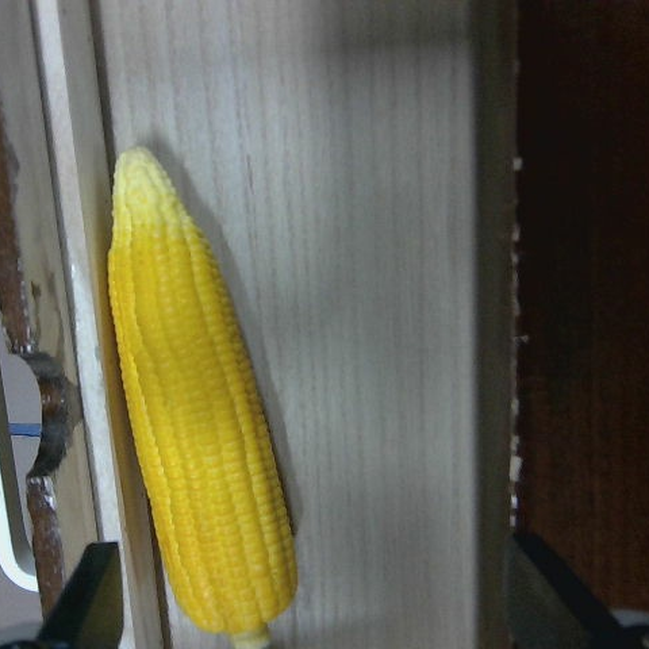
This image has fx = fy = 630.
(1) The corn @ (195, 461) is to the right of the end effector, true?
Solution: No.
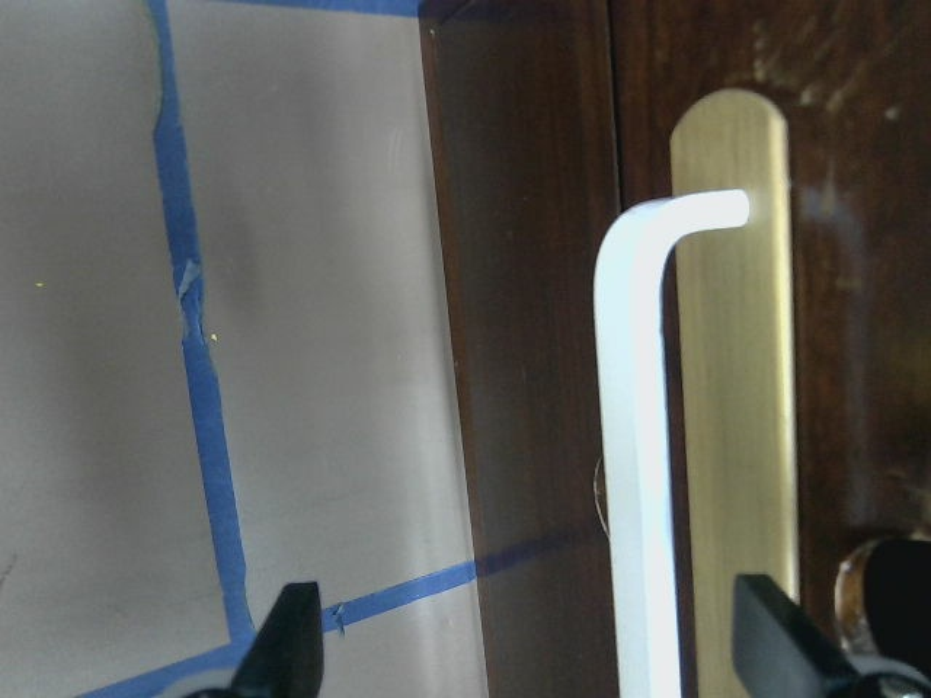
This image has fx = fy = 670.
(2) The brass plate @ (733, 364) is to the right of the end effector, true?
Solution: Yes.
